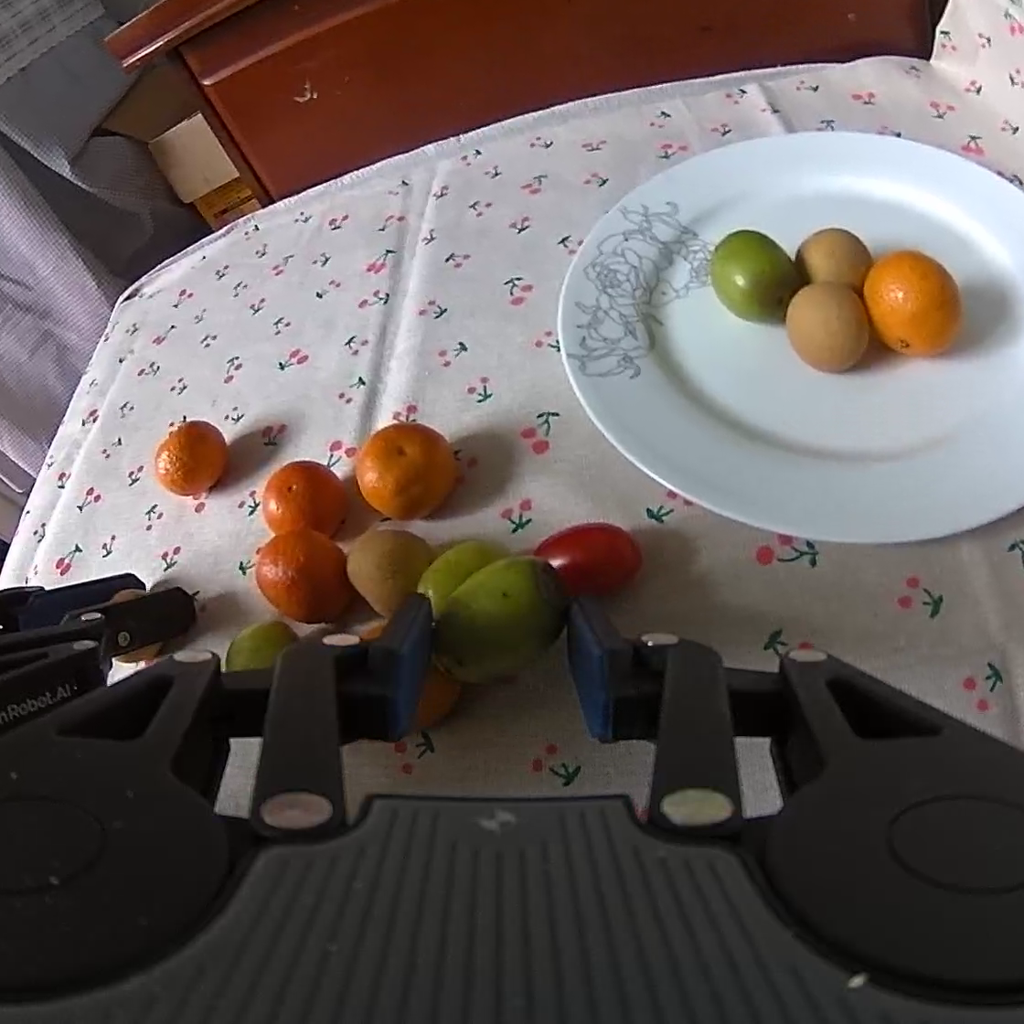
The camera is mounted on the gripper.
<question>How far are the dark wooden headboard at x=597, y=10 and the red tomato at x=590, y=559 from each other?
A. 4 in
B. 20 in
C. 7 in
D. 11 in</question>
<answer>D</answer>
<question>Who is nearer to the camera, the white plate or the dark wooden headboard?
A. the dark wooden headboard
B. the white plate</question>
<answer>B</answer>
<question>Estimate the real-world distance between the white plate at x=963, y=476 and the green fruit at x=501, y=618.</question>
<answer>5 in</answer>
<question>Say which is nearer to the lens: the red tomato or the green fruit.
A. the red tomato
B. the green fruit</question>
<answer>B</answer>
